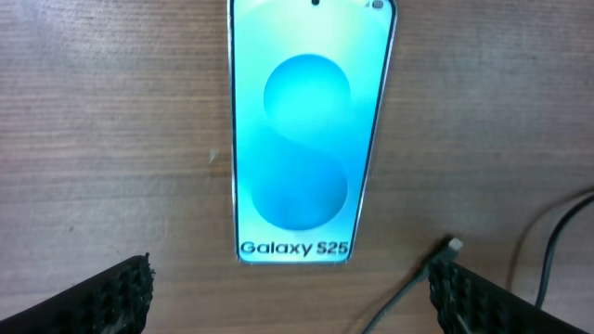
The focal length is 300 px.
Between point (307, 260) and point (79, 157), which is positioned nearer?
point (79, 157)

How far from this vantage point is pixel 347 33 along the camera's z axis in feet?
0.422

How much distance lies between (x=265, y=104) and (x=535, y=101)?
0.146 metres

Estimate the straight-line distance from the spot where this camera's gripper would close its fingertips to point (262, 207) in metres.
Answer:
0.072

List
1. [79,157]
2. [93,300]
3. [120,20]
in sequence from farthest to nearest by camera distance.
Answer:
1. [79,157]
2. [120,20]
3. [93,300]

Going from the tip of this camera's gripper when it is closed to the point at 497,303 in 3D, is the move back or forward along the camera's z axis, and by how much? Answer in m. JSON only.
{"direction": "back", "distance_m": 0.026}

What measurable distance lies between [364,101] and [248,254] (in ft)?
0.359

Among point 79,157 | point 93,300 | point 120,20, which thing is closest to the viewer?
point 93,300

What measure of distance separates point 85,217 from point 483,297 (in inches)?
7.25

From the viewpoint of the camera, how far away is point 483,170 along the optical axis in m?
0.177

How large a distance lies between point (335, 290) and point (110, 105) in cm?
17.4

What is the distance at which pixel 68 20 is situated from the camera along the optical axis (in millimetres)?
123

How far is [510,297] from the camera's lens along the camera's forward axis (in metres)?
0.070

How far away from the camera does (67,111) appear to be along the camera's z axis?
138 millimetres

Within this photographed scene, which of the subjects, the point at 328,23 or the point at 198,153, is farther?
the point at 198,153

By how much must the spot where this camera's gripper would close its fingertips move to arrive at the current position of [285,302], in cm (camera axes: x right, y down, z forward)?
(-0.8, 6.0, 11.2)

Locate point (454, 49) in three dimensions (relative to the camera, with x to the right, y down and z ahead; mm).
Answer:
(76, -57, 144)

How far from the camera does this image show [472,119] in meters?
0.162

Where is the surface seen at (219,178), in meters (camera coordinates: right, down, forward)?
(-0.042, 0.006, 0.161)

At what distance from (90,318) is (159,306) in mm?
146

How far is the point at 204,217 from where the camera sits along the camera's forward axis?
0.170m

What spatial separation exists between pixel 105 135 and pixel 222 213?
0.070 meters

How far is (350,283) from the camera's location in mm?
206

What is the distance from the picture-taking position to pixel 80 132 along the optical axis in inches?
5.61

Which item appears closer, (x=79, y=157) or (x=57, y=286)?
(x=79, y=157)

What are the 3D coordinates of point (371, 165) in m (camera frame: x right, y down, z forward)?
(0.041, -0.001, 0.167)

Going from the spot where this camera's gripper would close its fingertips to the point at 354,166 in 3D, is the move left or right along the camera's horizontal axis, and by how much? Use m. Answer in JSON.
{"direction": "right", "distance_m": 0.030}
